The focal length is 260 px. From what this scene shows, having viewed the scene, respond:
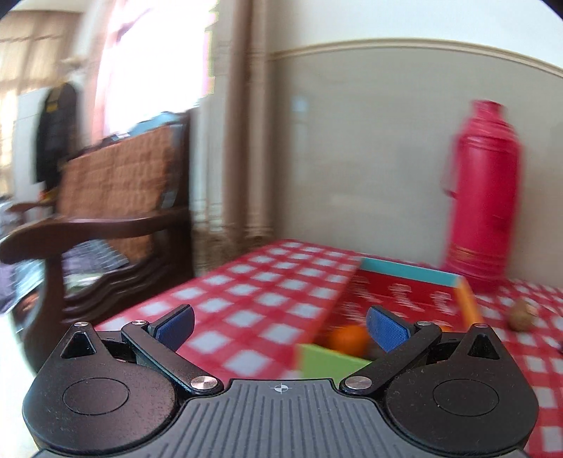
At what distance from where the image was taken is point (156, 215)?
64.9 centimetres

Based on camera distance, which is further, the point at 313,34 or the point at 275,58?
the point at 275,58

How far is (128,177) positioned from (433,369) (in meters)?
1.038

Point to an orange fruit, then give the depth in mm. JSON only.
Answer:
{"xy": [350, 340], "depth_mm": 229}

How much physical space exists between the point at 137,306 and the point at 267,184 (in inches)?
18.24

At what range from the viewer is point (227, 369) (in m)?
0.231

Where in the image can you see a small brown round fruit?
[522,314]

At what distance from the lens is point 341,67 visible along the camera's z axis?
1.817 ft

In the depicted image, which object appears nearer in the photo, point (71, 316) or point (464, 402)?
point (464, 402)

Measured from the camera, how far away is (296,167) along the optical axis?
680mm

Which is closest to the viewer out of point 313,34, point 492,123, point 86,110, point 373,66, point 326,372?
point 326,372

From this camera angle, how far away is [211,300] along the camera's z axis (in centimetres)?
36.3

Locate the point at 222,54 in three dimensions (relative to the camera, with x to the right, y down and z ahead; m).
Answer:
(-0.154, -0.496, 0.549)

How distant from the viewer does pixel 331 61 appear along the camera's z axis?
562mm

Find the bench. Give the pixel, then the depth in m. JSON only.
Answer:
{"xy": [120, 230], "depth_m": 0.546}

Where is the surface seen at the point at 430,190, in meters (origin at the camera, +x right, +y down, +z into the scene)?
(0.339, -0.121, 0.517)

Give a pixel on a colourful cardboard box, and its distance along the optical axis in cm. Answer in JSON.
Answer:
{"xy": [405, 299], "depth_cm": 36.7}

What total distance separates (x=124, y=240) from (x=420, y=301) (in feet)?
2.900

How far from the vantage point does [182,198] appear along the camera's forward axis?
740 mm

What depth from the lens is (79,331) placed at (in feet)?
0.235

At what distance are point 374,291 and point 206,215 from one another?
0.461 meters
